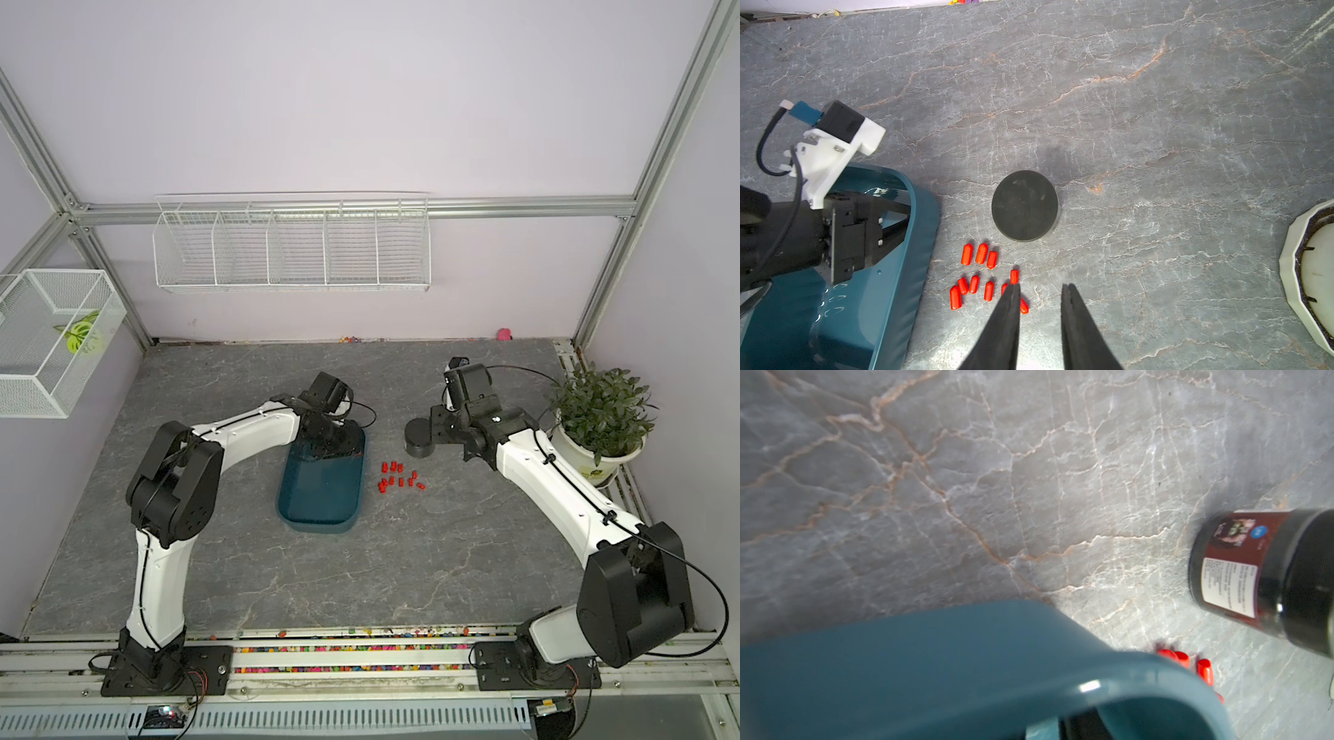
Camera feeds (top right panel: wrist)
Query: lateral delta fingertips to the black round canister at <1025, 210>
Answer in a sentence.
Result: The horizontal offset in the image from the tool tip to the black round canister at <1025, 210> is 1.5cm to the left.
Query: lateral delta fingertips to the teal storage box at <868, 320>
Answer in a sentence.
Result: The horizontal offset in the image from the tool tip to the teal storage box at <868, 320> is 21.7cm to the left.
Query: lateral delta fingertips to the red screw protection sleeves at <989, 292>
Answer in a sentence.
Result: The horizontal offset in the image from the tool tip to the red screw protection sleeves at <989, 292> is 6.0cm to the left.
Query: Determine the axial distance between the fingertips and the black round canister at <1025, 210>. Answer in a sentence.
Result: The along-axis distance from the fingertips to the black round canister at <1025, 210> works out to 11.3cm.
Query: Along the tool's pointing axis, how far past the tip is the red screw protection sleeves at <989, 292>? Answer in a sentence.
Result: Along the tool axis, the red screw protection sleeves at <989, 292> sits beyond the tool tip by 10.2cm.
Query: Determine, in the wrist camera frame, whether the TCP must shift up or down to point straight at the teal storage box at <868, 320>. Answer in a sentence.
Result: From the wrist cam's viewpoint, getting the tool on the teal storage box at <868, 320> means going down.
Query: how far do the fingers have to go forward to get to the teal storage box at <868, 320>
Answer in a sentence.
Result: Measured along the approach axis, the fingertips are short of the teal storage box at <868, 320> by 9.7cm.
